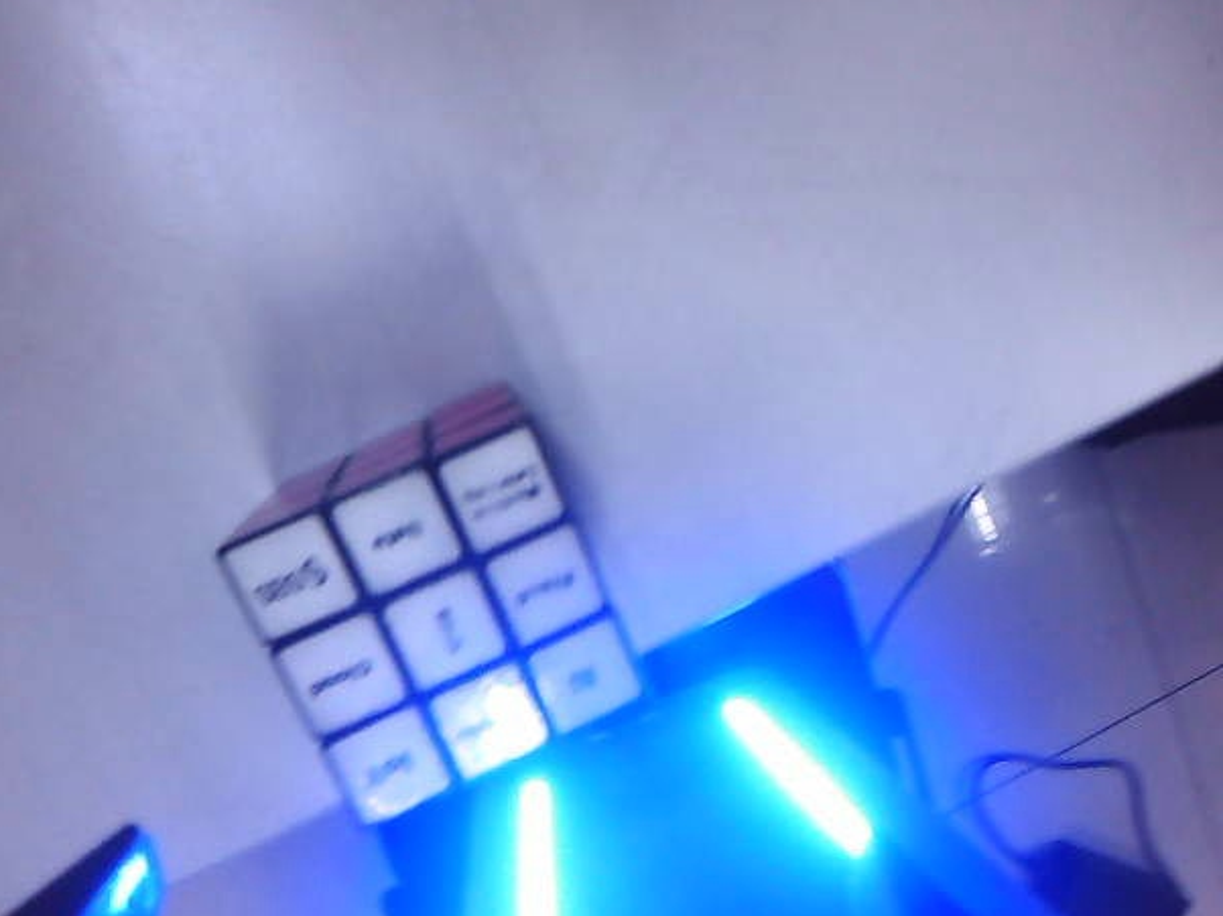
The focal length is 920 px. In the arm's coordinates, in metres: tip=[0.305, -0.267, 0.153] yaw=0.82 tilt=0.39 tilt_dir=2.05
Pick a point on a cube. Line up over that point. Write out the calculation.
Cube: at (344, 677)
Spot straight below the gripper: (483, 628)
Gap right in the image ≈ -0.025 m
Gap up in the image ≈ -0.008 m
Image right, in the arm's axes = (cos(yaw), sin(yaw)) = (cos(0.82), sin(0.82)) = (0.682, 0.731)
Image up, in the arm's axes = (-sin(yaw), cos(yaw)) = (-0.731, 0.682)
Move = gap right * image right + gap up * image up = -0.025 * (0.682, 0.731) + (-0.008) * (-0.731, 0.682) = (-0.011, -0.024) m
Goal = tip + move = (0.305, -0.267) + (-0.011, -0.024) = (0.294, -0.291) m
Length of the move = sqrt((-0.011)^2 + (-0.024)^2) = 0.026 m
Lined up before the move (within 0.02 m)? 0.026 >= 0.02, so no
